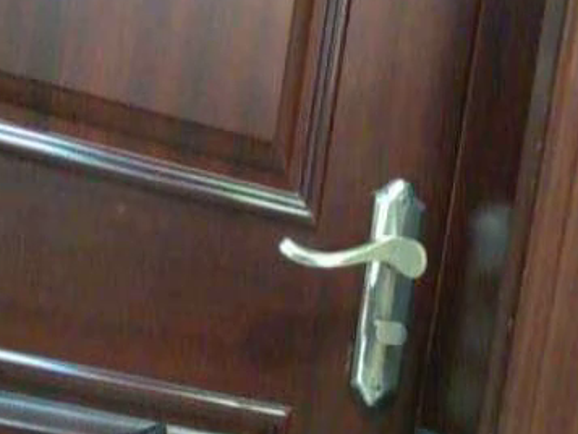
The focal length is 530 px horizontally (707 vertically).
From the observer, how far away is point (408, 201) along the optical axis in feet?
1.477

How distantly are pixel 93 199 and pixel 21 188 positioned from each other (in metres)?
0.056

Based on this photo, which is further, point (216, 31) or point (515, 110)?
point (216, 31)

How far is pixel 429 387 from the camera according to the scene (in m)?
0.444

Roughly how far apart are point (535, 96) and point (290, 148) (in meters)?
0.185

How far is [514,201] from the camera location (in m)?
0.383

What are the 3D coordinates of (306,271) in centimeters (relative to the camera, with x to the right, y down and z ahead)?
(1.5, 3.5, 44.4)

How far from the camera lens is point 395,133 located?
0.456m

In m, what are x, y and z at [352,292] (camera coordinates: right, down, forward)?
(0.054, 0.049, 0.449)

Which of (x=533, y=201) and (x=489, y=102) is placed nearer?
(x=533, y=201)

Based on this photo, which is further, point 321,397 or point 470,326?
point 321,397

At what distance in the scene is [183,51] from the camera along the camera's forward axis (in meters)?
0.430

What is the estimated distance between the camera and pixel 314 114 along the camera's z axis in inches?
17.56

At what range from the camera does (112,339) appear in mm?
421

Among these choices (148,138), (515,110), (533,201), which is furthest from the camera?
(148,138)

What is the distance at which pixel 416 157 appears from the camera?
18.05 inches

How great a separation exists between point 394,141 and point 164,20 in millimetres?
205

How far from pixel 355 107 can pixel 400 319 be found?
13.9 cm

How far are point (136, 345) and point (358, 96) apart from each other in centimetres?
24.3

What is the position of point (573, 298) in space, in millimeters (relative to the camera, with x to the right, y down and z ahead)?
(192, 42, 358)

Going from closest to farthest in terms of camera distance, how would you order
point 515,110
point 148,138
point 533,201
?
point 533,201 → point 515,110 → point 148,138

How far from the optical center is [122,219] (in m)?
0.421

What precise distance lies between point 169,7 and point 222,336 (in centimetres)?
20.6
